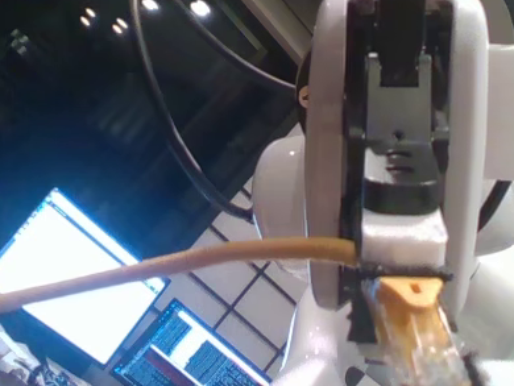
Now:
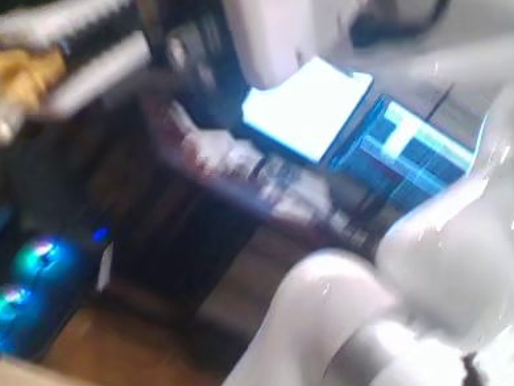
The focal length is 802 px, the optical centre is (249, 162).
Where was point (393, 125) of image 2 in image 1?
[180, 335]
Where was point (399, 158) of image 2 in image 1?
[185, 371]
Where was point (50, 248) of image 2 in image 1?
out of view
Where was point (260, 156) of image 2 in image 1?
[36, 362]
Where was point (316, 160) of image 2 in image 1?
[101, 366]
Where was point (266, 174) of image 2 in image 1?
[43, 382]
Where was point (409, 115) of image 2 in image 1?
[197, 324]
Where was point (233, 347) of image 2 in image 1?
out of view
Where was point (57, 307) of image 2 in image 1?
out of view
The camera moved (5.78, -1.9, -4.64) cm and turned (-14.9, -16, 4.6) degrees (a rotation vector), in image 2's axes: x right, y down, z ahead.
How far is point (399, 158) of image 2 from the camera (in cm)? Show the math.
Match in image 1: (185, 371)
Lens distortion: small
With the camera's turn undone = (185, 371) rotated by (14.9, 16, -4.6) degrees = (419, 154)
Shift in x = 419 − 399 = 20 px
Pixels from centre = 419 − 249 = 170 px
Depth = (focal length × move right − pixels from centre × move ahead) / shift = (802 × 5.78 − 170 × (-4.64)) / 20 = (4635.56 − (-788.8)) / 20 = 5424.36 / 20 = 271.2 cm
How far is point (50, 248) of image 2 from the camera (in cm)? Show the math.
Match in image 1: out of view, so can't triangulate
Estimated depth ≈ 196.2 cm
